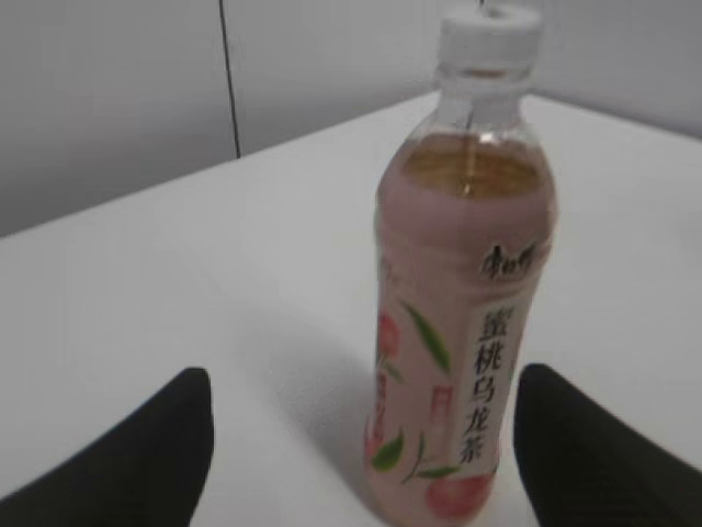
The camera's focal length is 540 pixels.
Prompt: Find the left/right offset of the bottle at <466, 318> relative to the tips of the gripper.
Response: 3.7 cm to the right or so.

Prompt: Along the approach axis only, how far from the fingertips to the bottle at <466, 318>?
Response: 6.8 cm more.

